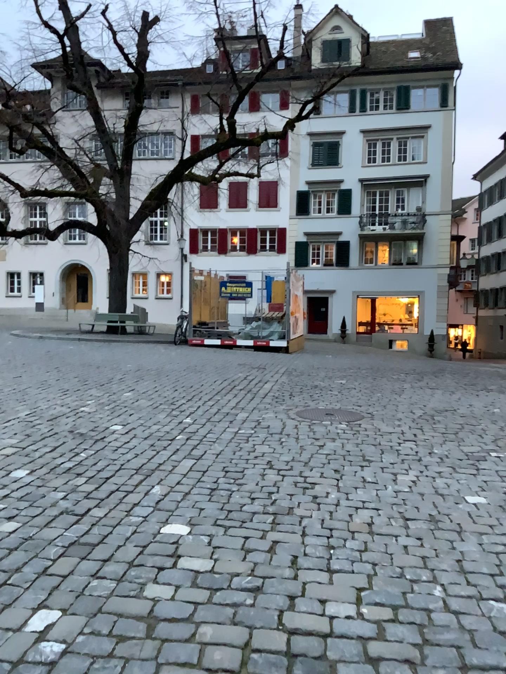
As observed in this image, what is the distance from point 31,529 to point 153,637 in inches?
51.1

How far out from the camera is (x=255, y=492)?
388 centimetres

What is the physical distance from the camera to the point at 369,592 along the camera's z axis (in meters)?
2.60

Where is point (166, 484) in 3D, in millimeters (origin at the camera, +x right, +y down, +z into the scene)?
(-610, 1101, 3986)

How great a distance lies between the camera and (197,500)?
3.70 m

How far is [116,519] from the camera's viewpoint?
3.36m

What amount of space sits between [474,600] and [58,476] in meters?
2.84

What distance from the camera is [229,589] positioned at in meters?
2.57

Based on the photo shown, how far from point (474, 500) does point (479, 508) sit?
0.41 feet

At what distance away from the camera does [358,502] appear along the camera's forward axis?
3.72 metres

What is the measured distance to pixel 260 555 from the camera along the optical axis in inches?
115

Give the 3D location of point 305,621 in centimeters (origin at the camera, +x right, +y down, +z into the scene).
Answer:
(23, 123, 235)

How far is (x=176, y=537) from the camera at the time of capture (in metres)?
3.12

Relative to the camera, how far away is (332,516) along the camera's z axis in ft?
11.4

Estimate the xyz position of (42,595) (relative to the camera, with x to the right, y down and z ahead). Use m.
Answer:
(-0.94, 1.19, 2.51)
